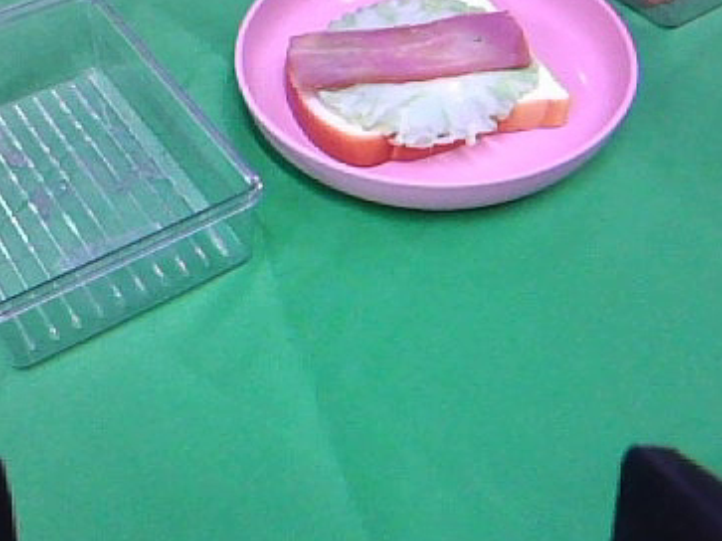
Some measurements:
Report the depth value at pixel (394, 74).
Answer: 51.0 cm
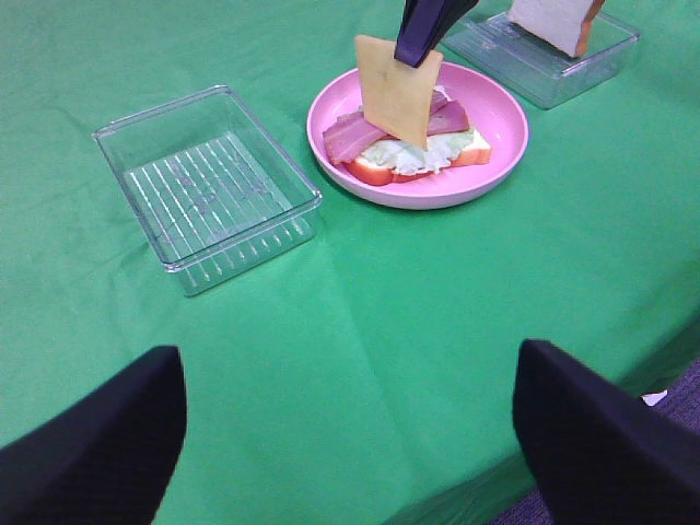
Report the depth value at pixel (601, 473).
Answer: 8.6 cm
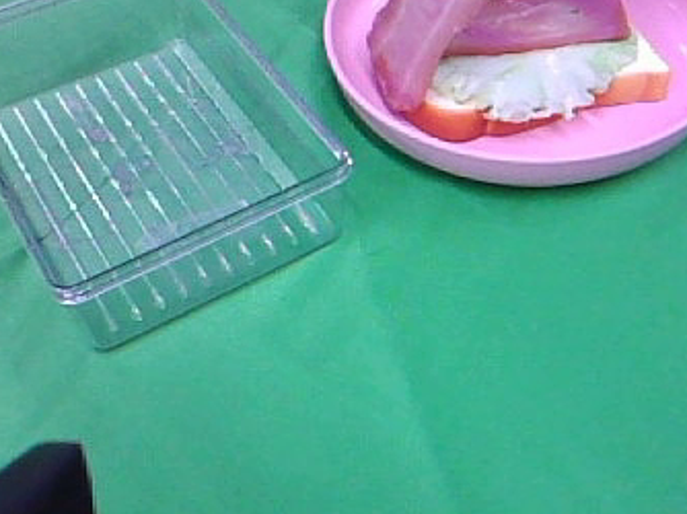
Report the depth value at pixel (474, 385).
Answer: 41.4 cm
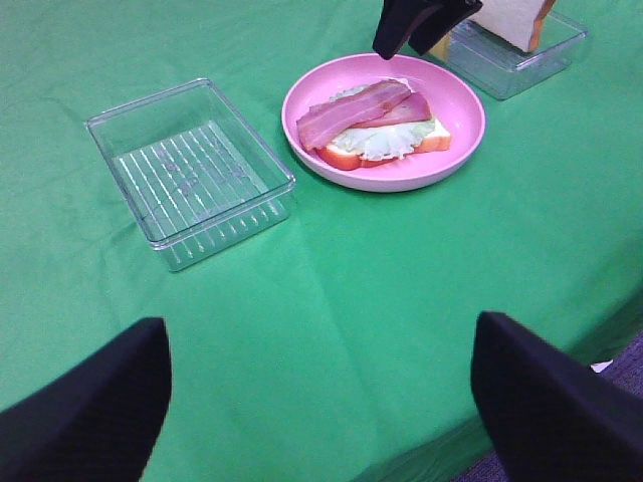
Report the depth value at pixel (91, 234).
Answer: 45.7 cm
